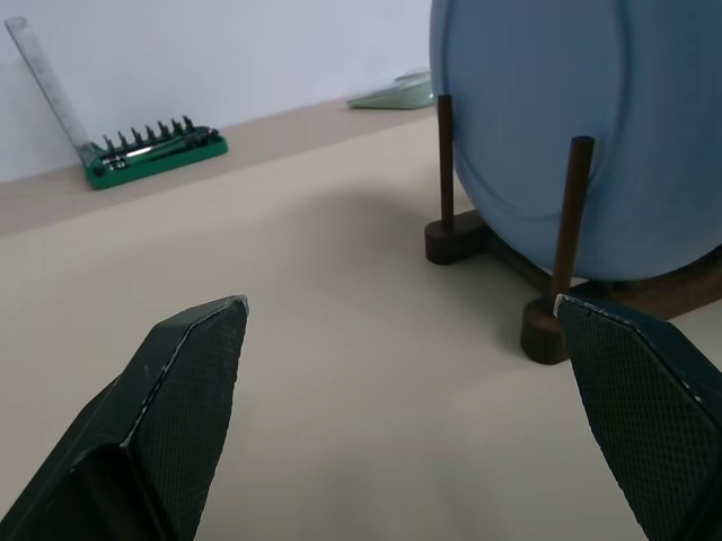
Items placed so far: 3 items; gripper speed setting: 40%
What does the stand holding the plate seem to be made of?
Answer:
It seems to be made of dark brown wood.
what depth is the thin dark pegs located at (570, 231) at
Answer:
That's 16.6 centimeters.
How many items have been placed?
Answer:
3 items
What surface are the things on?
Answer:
A pale beige tabletop
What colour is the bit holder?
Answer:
Green
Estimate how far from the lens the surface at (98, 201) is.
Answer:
Around 43.6 centimeters.
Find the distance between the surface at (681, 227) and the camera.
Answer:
Somewhere near 14.7 centimeters.
